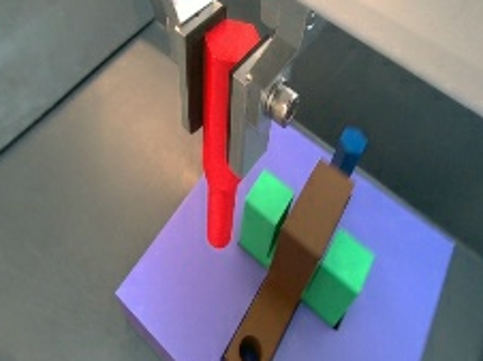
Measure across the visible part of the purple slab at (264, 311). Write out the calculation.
True span ≈ 24.9 cm
Edge pixels: (132, 273), (420, 356)
Span in the image = √((420 - 132)² + (356 - 273)²) = 300 px
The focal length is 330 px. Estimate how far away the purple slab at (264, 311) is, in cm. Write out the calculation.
Distance = focal length × true span / span in the image = 330 × 24.9 / 300 = 27.4 cm
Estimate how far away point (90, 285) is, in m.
0.350
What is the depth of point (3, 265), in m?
0.356
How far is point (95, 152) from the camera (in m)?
0.424
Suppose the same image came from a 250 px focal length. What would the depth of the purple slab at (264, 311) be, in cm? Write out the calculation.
Distance = focal length × true span / span in the image = 250 × 24.9 / 300 = 20.8 cm
